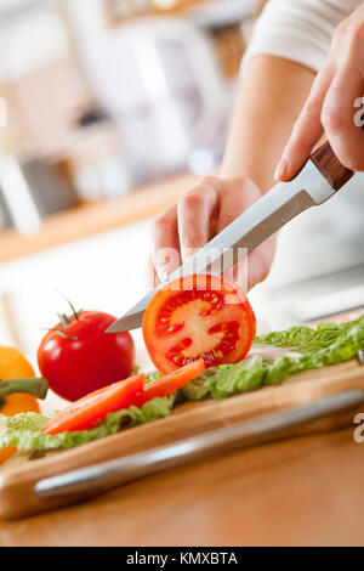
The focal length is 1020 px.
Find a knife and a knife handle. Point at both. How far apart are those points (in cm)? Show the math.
Knife: pixel (255, 225), depth ≈ 63.5 cm
Knife handle: pixel (330, 167), depth ≈ 60.9 cm
Offset in the image plane ≈ 5.4 cm
Depth offset = 63.5 - 60.9 = 2.6 cm
Distance = √(offset in the image plane² + depth offset²) = √(5.4² + 2.6²) = 6.0 cm
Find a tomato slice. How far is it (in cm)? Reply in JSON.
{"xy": [198, 323], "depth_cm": 63.0}
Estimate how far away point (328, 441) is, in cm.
51.5
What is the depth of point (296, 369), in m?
0.563
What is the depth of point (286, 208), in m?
0.625
